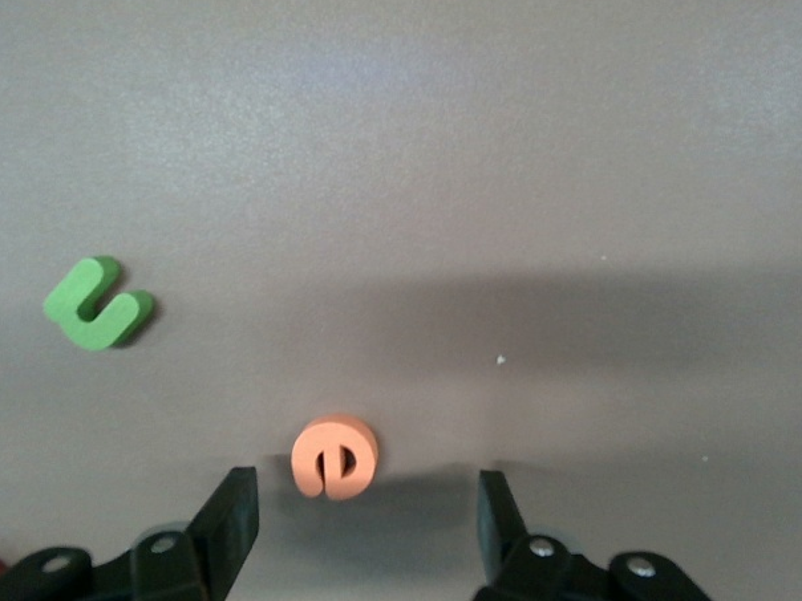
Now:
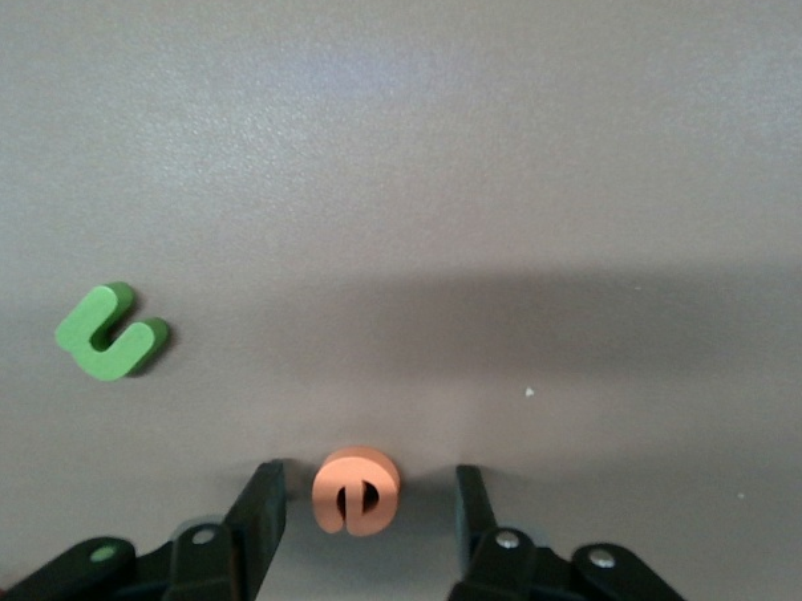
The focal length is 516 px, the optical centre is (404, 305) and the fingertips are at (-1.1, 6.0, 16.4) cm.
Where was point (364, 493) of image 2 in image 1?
[342, 457]
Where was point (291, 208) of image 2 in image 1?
[270, 183]
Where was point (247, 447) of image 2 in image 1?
[229, 418]
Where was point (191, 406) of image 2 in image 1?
[175, 376]
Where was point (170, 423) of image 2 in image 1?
[155, 393]
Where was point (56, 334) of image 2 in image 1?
[44, 306]
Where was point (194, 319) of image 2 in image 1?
[178, 291]
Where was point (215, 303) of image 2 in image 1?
[198, 275]
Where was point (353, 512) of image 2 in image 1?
[332, 476]
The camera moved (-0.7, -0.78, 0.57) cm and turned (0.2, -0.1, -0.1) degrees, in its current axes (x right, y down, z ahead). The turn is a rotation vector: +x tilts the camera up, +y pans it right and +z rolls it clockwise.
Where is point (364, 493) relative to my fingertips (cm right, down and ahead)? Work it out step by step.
In image 1: (342, 457)
Lens distortion: small
Without the rotation = (342, 457) rotated by (-0.2, 0.1, 0.1) degrees = (343, 459)
Parallax in y = 459 - 493 = -34 px
Pixels from centre = 459 - 305 = 154 px
Depth = (focal length * move down - pixels from centre * move ahead) / parallax = (516 * (-0.78) - 154 * 0.57) / (-34) = (-402.48 - 87.78) / (-34) = -490.26 / (-34) = 14.4 cm
Right of the camera = (x - centre x) * depth / focal length = (364 - 404) * 14.4 / 516 = -1.1 cm
Down from the camera = (y - centre y) * depth / focal length = (493 - 305) * 14.4 / 516 = 5.2 cm
From the fingertips = (right, down, depth) - fingertips = (-1.1, 5.2, 14.4) - (-1.1, 6.0, 16.4) = (0.0, -0.8, -2.0) cm
If I closed now, would that point be between the fingertips? yes
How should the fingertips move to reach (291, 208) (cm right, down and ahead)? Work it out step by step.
In image 1: (270, 183)
Lens distortion: small
Without the rotation = (270, 183) rotated by (-0.2, 0.1, 0.1) degrees = (271, 185)
Parallax in y = 185 - 208 = -23 px
Pixels from centre = 185 - 305 = -120 px
Depth = (focal length * move down - pixels from centre * move ahead) / parallax = (516 * (-0.78) - (-120) * 0.57) / (-23) = (-402.48 - (-68.4)) / (-23) = -334.08 / (-23) = 14.5 cm
Right of the camera = (x - centre x) * depth / focal length = (291 - 404) * 14.5 / 516 = -3.2 cm
Down from the camera = (y - centre y) * depth / focal length = (208 - 305) * 14.5 / 516 = -2.7 cm
From the fingertips = (right, down, depth) - fingertips = (-3.2, -2.7, 14.5) - (-1.1, 6.0, 16.4) = (-2.1, -8.7, -1.9) cm
If I closed now, would that point be between the fingertips? no
